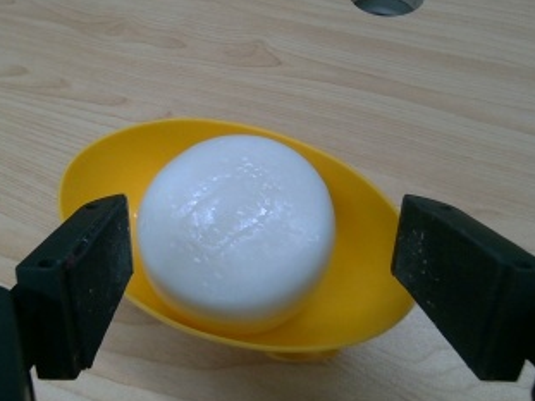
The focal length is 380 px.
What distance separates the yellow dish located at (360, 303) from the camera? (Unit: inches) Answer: 4.8 inches
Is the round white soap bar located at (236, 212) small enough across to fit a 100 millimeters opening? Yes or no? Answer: yes
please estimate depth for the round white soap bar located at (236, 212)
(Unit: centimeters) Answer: 11.7 centimeters
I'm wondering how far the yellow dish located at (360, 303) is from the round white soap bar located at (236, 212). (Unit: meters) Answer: 0.050 meters
